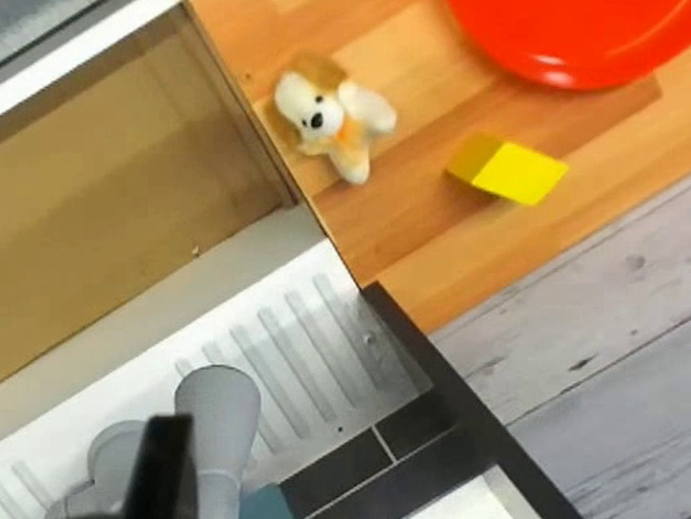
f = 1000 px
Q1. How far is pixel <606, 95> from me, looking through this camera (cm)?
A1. 54.9 cm, roughly.

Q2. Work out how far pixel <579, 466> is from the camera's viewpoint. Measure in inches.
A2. It's 16.5 in away.

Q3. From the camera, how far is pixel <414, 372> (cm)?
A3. About 55.7 cm.

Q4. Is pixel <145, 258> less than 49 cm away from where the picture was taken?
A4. No.

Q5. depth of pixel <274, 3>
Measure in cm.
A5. Pixel <274, 3> sits about 50.5 cm away.

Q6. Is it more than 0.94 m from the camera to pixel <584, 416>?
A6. No.

